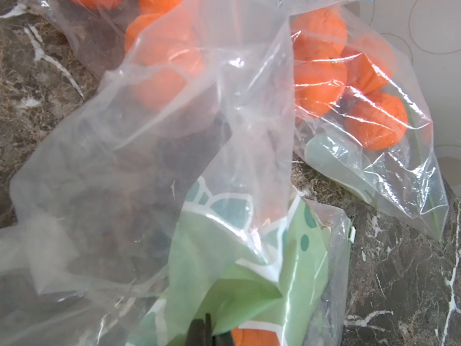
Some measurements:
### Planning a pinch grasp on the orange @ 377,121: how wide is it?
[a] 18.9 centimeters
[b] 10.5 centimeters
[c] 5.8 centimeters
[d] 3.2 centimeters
[c]

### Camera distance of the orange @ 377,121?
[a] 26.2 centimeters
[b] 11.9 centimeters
[a]

